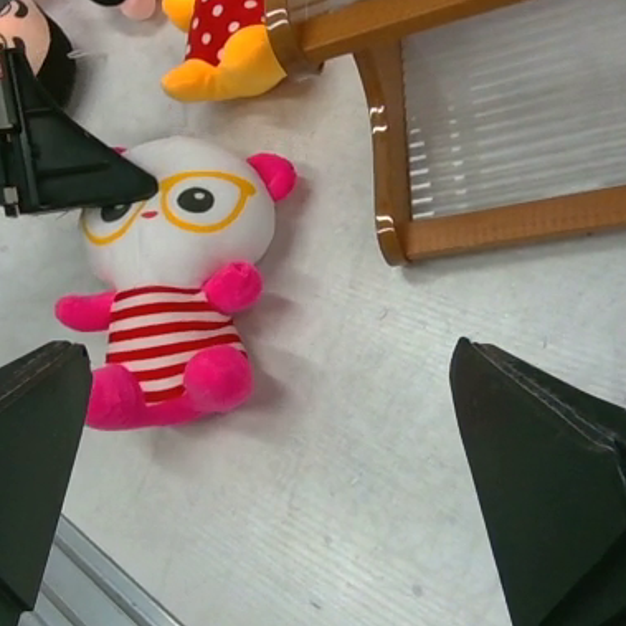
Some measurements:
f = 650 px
The striped doll located at (177,253) closer than 40 centimetres to the fingertips? (Y/N)
Answer: Y
